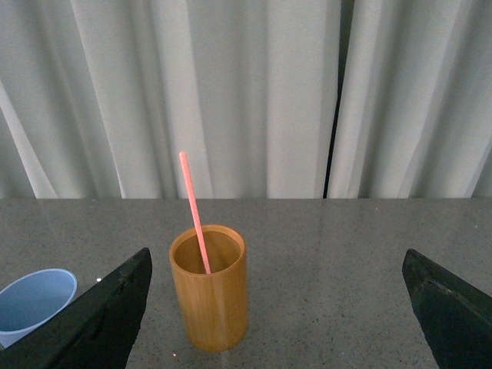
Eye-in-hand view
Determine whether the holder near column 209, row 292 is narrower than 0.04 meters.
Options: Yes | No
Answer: No
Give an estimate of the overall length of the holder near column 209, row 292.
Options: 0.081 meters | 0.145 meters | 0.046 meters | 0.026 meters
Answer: 0.145 meters
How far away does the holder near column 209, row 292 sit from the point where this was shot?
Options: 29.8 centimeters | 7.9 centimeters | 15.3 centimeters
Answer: 29.8 centimeters
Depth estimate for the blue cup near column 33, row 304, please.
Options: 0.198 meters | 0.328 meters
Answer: 0.328 meters
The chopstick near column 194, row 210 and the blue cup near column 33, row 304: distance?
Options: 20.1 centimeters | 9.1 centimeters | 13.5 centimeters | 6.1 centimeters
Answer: 20.1 centimeters
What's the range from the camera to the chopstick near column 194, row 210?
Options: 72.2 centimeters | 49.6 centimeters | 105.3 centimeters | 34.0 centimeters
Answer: 34.0 centimeters
